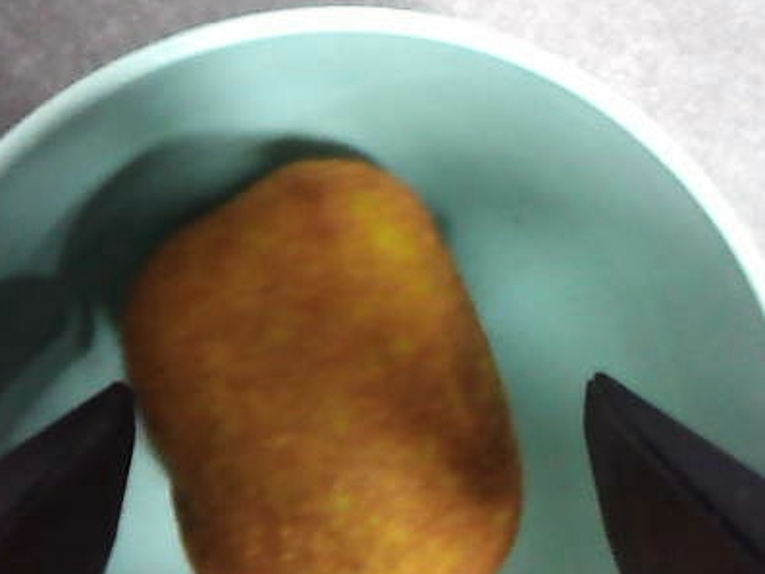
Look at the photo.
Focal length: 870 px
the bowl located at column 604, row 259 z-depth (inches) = 5
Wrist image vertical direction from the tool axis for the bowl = up
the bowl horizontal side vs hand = right
